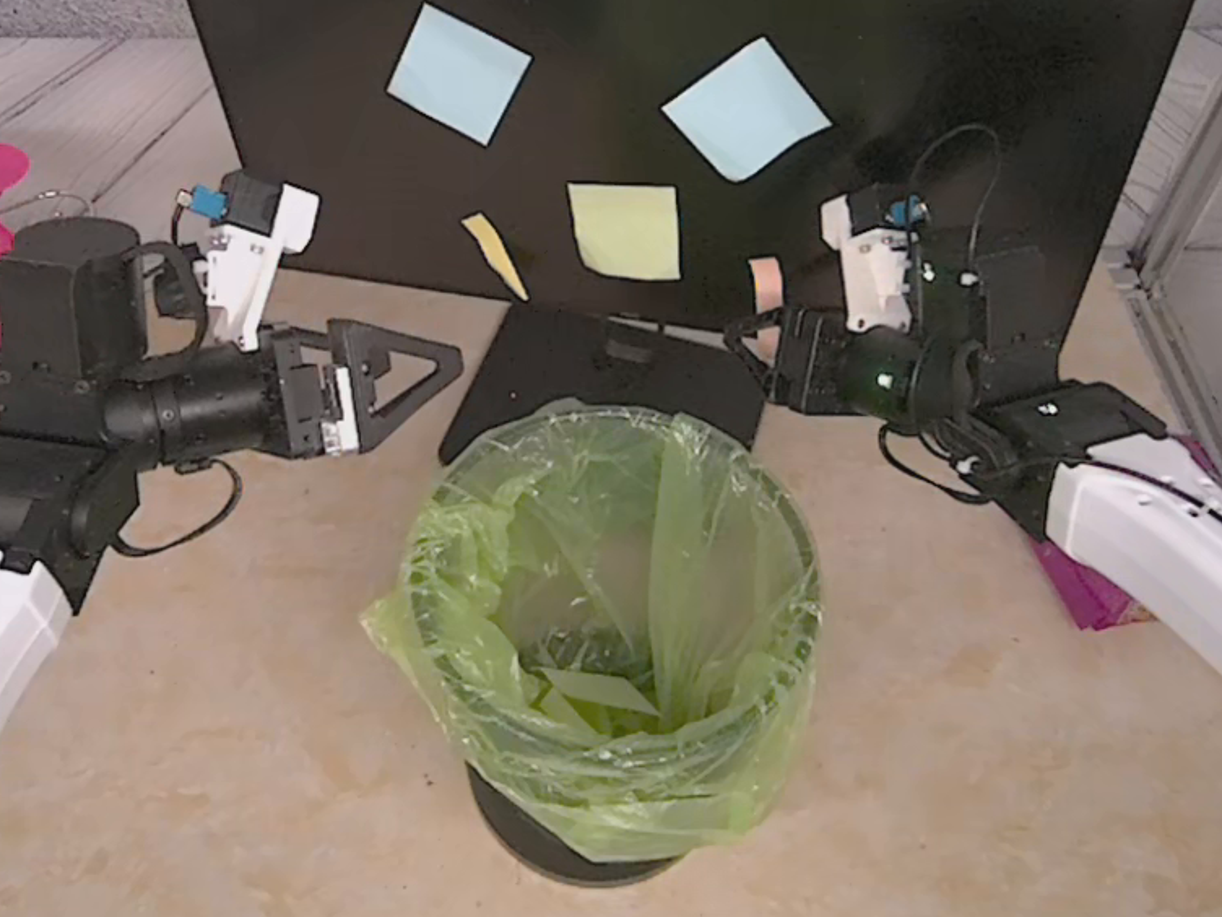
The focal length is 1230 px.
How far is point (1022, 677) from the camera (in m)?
0.951
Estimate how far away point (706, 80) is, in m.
0.751
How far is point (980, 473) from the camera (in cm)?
63.1
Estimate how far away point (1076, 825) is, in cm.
87.3
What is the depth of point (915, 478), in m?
0.745
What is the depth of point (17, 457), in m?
0.523
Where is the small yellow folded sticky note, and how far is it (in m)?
(485, 236), 0.920 m
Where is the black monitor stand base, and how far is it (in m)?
(546, 356), 1.141 m
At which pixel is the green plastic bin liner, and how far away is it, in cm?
(613, 613), 87.5 cm
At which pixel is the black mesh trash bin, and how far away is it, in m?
(577, 872), 0.850 m
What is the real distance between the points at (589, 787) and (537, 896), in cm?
23.0
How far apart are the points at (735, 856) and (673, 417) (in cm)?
32.8
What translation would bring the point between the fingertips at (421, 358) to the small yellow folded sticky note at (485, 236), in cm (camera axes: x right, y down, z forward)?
3.1, -9.0, 23.2
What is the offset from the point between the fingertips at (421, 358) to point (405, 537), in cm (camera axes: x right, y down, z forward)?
-1.2, 10.5, 3.2
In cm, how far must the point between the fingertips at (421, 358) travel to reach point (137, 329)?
16.9
